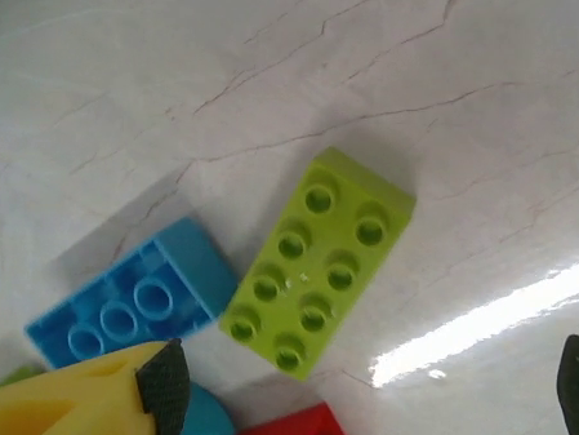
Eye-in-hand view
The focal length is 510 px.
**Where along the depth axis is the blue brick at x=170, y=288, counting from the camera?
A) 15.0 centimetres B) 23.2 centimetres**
A

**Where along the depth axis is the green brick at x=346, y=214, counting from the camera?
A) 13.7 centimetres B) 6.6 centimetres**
A

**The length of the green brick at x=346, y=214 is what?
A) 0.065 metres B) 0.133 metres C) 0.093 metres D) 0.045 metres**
A

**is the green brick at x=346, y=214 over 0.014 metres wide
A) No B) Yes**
B

